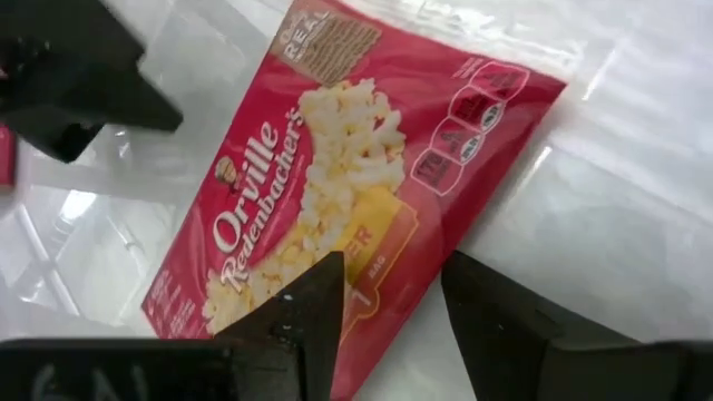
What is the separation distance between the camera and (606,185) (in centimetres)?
9.1

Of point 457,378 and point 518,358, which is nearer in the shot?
point 518,358

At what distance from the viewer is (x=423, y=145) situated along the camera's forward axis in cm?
10.7

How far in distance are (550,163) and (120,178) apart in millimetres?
227

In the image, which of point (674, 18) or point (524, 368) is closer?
point (524, 368)

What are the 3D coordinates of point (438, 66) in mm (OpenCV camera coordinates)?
(24, -42, 110)

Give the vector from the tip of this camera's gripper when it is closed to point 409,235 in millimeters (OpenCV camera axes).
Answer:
(4, -9, -3)

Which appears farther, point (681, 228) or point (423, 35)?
point (423, 35)

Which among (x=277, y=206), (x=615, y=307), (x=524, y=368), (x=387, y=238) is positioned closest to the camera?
(x=524, y=368)

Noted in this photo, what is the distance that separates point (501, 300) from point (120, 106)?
0.575ft

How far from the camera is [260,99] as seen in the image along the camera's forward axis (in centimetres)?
14.5

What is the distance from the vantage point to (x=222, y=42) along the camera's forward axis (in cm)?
18.0

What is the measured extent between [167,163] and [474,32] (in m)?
0.162

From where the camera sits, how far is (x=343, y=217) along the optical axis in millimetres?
118

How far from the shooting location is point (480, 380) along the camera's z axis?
81 mm

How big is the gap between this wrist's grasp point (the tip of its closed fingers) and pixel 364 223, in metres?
0.015

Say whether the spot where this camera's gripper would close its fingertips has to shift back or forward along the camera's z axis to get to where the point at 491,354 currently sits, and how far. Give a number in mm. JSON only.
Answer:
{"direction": "back", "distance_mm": 34}

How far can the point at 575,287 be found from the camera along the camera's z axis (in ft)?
0.299

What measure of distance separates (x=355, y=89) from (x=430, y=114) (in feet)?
0.096

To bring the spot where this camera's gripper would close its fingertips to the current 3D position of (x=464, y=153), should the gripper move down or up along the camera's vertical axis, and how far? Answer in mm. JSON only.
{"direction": "up", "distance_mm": 32}

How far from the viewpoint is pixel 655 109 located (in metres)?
0.087

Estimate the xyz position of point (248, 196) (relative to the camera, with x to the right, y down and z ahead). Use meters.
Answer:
(-0.043, -0.002, 0.141)

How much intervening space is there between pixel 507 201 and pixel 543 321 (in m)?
0.045

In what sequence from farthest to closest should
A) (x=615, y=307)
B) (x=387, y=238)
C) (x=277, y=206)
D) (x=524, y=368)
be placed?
(x=277, y=206)
(x=387, y=238)
(x=615, y=307)
(x=524, y=368)

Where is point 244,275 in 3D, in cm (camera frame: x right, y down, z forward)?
(-4.3, 2.8, 13.7)

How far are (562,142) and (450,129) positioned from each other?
0.030 meters

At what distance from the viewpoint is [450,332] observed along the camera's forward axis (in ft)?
0.346
